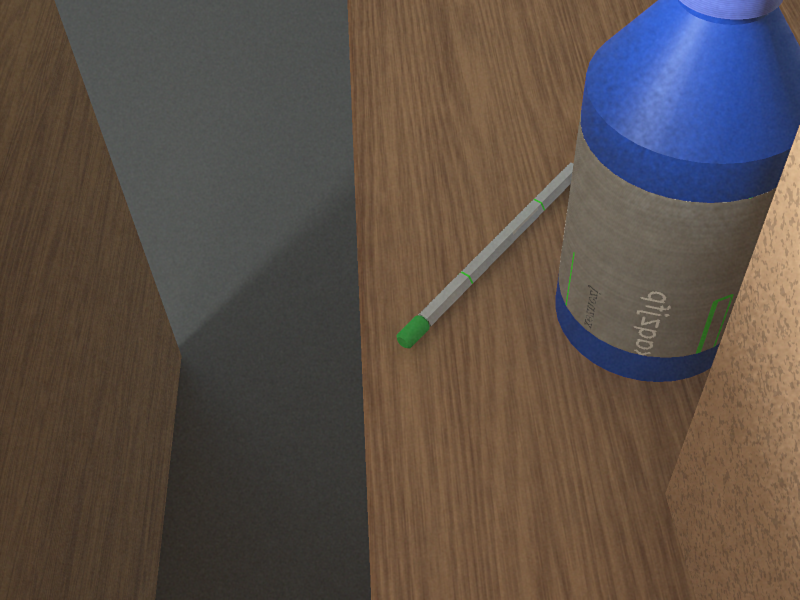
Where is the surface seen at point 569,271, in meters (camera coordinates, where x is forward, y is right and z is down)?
(0.337, 0.059, -0.010)

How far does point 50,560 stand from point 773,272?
2.441ft

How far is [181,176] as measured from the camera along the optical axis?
1.604m

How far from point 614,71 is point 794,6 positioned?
26.4 cm

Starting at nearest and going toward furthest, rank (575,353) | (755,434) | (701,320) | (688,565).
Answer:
(755,434)
(688,565)
(701,320)
(575,353)

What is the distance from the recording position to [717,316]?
320 millimetres

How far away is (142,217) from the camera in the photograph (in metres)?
1.546

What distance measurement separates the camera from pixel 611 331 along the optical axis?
0.332 metres

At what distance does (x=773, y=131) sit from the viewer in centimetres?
26.4

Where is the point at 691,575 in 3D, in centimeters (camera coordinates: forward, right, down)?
(29.7, 9.0, 8.5)

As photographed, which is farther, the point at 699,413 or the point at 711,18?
the point at 699,413

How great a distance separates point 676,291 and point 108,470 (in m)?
0.807

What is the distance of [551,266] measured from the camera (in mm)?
382

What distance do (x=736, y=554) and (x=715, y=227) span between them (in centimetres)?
9.3

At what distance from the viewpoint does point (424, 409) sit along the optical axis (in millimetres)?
341

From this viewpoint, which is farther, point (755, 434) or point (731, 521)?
point (731, 521)

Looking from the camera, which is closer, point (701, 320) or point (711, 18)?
point (711, 18)

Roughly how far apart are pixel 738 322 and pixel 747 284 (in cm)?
1.2

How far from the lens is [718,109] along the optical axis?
26.1 cm

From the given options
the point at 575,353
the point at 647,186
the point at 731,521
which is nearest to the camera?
the point at 731,521

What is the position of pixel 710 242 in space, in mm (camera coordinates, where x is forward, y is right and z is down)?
(289, 93, -17)

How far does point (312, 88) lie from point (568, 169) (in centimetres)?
139.2

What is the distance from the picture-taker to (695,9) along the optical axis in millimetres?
254
